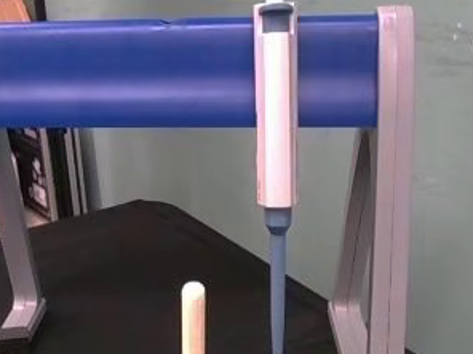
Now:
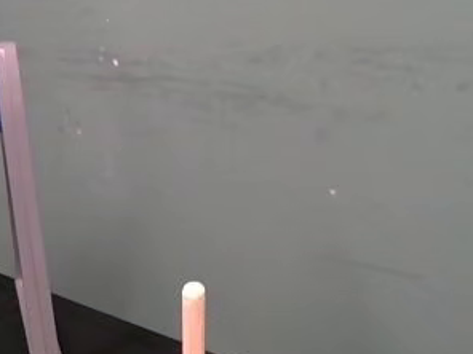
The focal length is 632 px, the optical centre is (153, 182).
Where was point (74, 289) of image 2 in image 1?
hidden
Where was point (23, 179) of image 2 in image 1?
[395, 194]
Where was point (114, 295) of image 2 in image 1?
[412, 324]
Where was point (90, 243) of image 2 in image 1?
hidden
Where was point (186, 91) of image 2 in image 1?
out of view
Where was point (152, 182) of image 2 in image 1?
out of view
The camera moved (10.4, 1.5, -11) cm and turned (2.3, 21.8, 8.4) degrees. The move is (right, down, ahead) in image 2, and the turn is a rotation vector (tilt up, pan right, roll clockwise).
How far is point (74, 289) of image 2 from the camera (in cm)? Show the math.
In image 1: hidden, so can't triangulate
Estimated depth ~ 109.1 cm
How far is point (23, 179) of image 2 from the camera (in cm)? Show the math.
In image 1: (395, 194)
Lens distortion: small
Corrected for the turn = (395, 194) rotated by (-2.3, -21.8, -8.4) degrees = (146, 202)
Parallax in x = 146 - 23 = 123 px
Pixels from centre = 146 - 153 = -7 px
Depth = (focal length * move right - pixels from centre * move ahead) / parallax = (632 * 10.4 - (-7) * (-11)) / 123 = (6572.8 - 77) / 123 = 6495.8 / 123 = 52.8 cm
